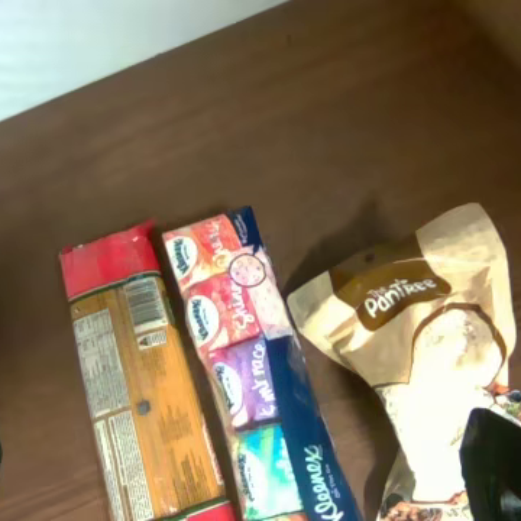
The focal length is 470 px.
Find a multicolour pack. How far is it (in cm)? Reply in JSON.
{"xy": [295, 489], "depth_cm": 27.7}
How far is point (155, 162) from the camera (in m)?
0.47
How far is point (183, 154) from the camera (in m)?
0.47
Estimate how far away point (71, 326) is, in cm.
41.5
